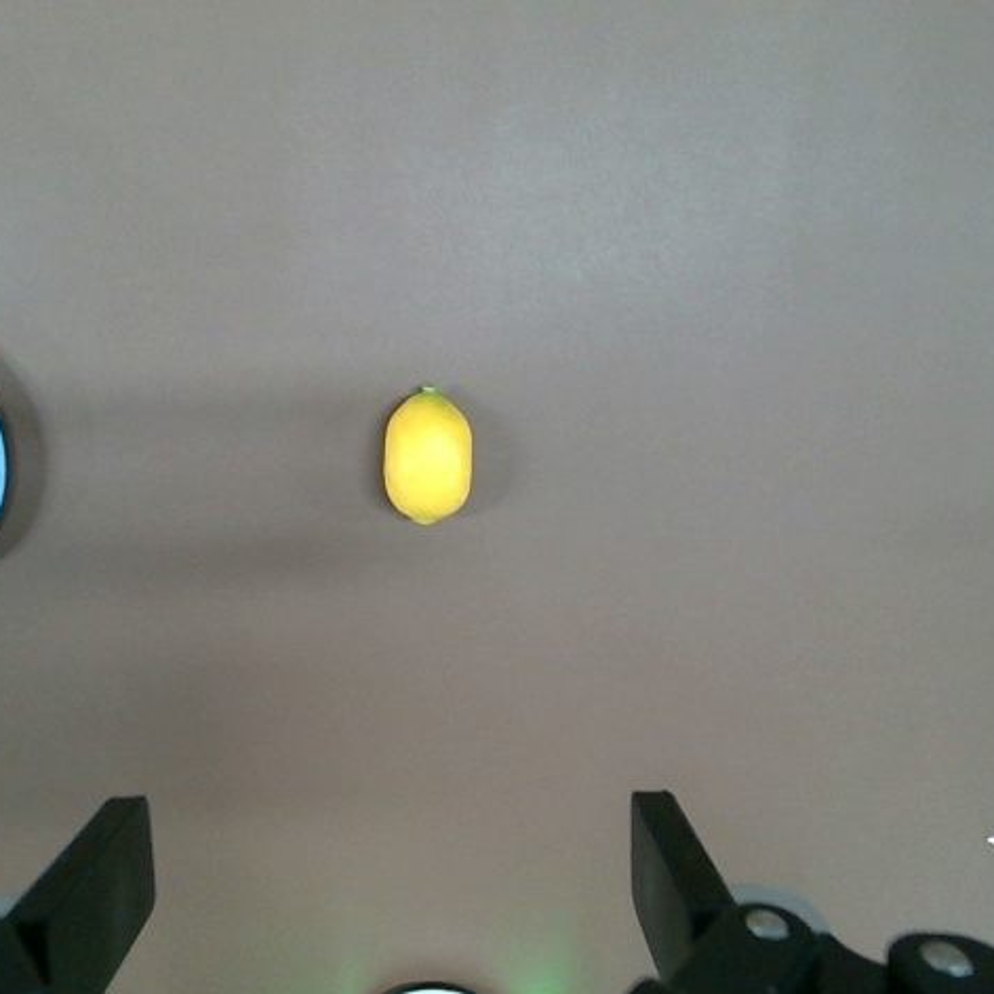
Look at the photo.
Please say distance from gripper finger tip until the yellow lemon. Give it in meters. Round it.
0.37
